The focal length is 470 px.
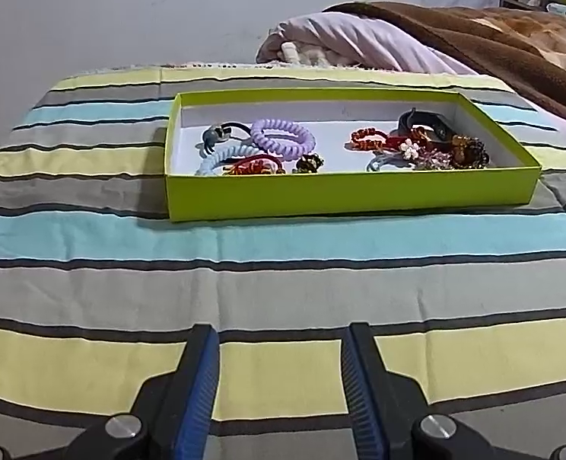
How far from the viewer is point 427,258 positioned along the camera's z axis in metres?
0.283

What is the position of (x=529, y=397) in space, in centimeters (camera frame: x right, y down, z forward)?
(12.2, 8.4, 19.9)

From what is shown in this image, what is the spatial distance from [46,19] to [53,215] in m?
1.091

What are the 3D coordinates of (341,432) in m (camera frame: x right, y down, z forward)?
(0.025, 0.088, 0.188)

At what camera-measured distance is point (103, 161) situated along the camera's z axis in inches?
14.21

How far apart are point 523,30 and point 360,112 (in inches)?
31.54

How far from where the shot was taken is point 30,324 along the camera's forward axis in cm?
22.2

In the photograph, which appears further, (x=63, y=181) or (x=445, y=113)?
(x=445, y=113)

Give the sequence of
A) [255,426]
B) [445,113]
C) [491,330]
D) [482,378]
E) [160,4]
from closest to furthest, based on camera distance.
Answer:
[255,426] → [482,378] → [491,330] → [445,113] → [160,4]

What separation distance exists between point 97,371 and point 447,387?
168mm

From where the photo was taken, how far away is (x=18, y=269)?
0.833 feet

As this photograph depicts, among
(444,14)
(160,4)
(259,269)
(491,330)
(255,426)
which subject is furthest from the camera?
(160,4)

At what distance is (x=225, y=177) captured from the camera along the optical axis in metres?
0.284

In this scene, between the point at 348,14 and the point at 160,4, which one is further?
the point at 160,4

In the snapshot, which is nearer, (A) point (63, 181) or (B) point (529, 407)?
(B) point (529, 407)

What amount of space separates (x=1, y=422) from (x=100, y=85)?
0.423 meters

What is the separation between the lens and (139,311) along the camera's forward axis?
0.238 m

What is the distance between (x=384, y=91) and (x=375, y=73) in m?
0.137

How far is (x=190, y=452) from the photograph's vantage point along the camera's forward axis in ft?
0.264

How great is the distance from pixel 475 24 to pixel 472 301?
29.34 inches

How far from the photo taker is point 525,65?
28.11 inches

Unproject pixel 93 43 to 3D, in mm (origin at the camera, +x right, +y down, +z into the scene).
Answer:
(-548, -536, 1202)

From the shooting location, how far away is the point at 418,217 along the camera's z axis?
31.6 cm
